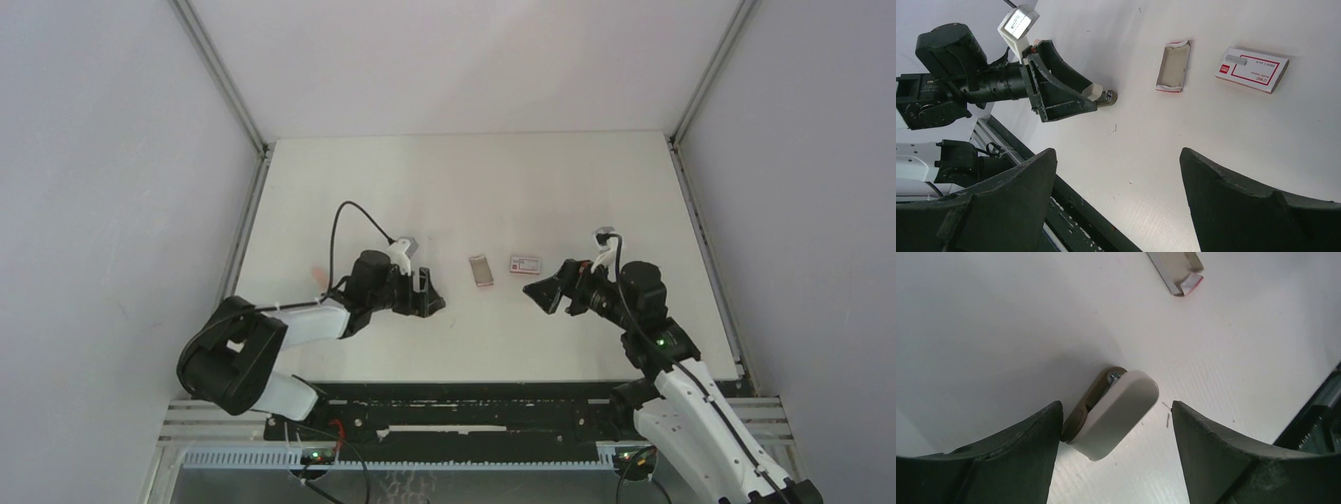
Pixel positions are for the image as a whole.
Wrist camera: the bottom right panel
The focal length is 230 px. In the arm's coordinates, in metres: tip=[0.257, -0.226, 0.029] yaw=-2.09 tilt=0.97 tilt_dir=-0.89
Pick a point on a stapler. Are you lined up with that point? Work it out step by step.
Stapler: at (1116, 412)
Where the gripper would land, going straight down: (1116, 406)
Gap right in the picture ≈ -0.008 m
Gap up in the picture ≈ -0.001 m
Picture right, in the arm's axes = (cos(yaw), sin(yaw)) = (cos(-2.09), sin(-2.09)) = (-0.496, -0.868)
Picture up, in the arm's axes = (-sin(yaw), cos(yaw)) = (0.868, -0.496)
Move = gap right * picture right + gap up * picture up = -0.008 * (-0.496, -0.868) + (-0.001) * (0.868, -0.496) = (0.003, 0.007) m
Goal = tip + move = (0.257, -0.226) + (0.003, 0.007) = (0.260, -0.219) m
Distance to move = sqrt(0.003^2 + 0.007^2) = 0.008 m
Lined up (within 0.02 m)? 0.008 < 0.02, so yes
